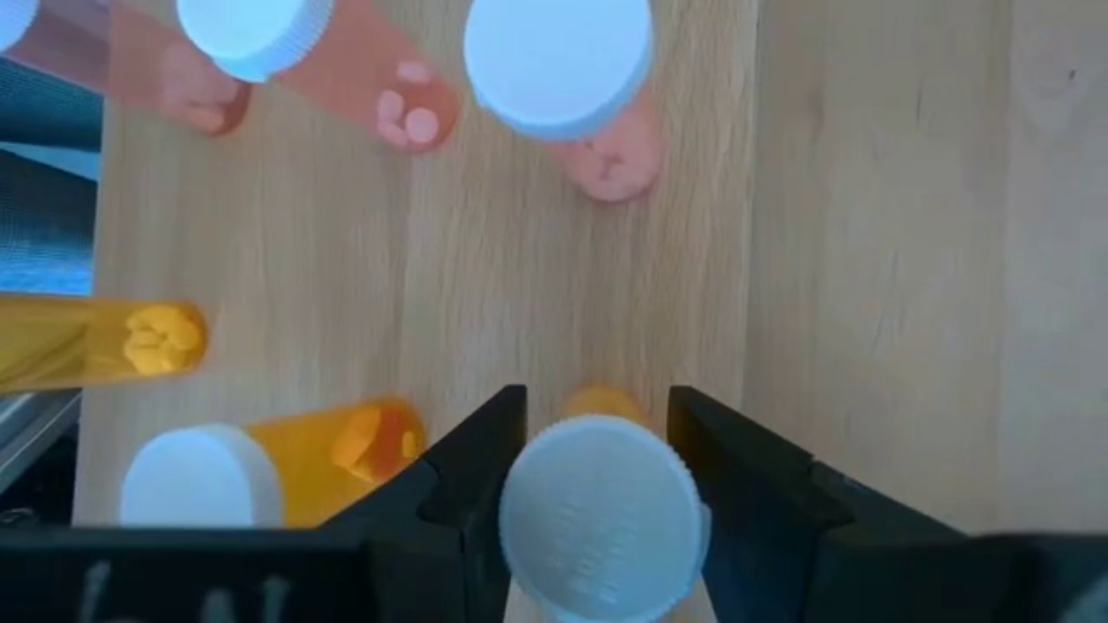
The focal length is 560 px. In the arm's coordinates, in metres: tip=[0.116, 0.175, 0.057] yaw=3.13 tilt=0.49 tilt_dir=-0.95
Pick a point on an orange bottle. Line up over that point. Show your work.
Orange bottle: pixel (601, 502)
Where the gripper would land: (606, 400)
Gap right in the picture ≈ 0.008 m
Gap up in the picture ≈ -0.007 m
Picture right, in the arm's axes = (cos(yaw), sin(yaw)) = (cos(3.13), sin(3.13)) = (-1.000, 0.012)
Picture up, in the arm's axes = (-sin(yaw), cos(yaw)) = (-0.012, -1.000)
Move = gap right × picture right + gap up × picture up = 0.008 × (-1.000, 0.012) + (-0.007) × (-0.012, -1.000) = (-0.008, 0.007) m
Target = tip + move = (0.116, 0.175) + (-0.008, 0.007) = (0.108, 0.182) m
Distance to move = √((-0.008)² + 0.007²) = 0.011 m
Lined up before moving (within 0.02 m)? 0.011 < 0.02, so yes
